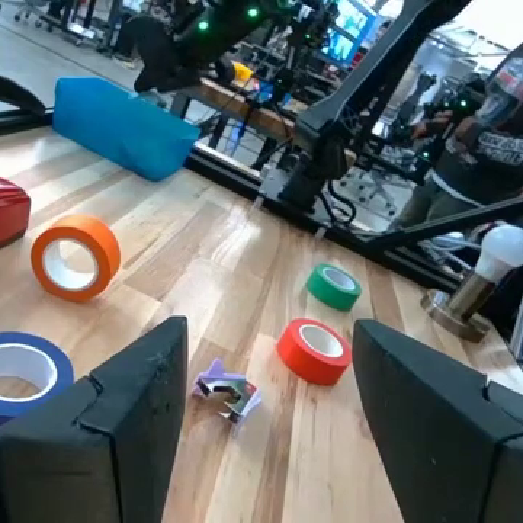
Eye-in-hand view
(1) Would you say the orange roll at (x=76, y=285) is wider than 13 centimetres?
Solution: no
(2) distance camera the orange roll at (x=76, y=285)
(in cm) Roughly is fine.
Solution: The camera sees the orange roll at (x=76, y=285) at a depth of 36 centimetres.
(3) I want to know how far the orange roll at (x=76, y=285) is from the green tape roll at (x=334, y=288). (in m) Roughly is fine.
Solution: In the real scene, the orange roll at (x=76, y=285) and the green tape roll at (x=334, y=288) are separated by 0.30 metres, point to point.
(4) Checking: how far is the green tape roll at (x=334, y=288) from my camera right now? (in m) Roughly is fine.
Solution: Measured from the camera, the green tape roll at (x=334, y=288) is 0.54 metres away.
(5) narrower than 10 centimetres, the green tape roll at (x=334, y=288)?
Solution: yes
